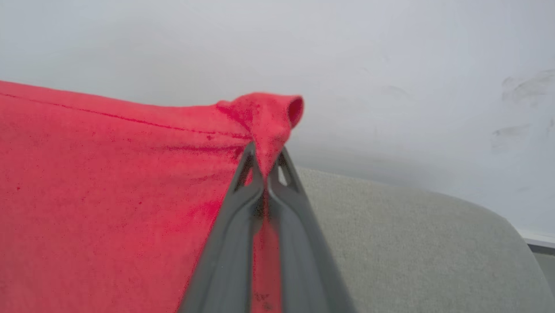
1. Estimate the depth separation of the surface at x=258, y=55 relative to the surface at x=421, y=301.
The gap is 13cm.
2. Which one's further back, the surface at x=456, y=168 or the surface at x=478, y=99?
It would be the surface at x=456, y=168.
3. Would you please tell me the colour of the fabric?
The fabric is bright red.
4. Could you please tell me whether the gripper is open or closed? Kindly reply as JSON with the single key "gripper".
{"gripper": "closed"}
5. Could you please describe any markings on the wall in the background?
The wall has some faint greyish smudges on its right side.
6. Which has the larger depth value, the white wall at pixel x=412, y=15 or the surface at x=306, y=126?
The surface at x=306, y=126 is farther.
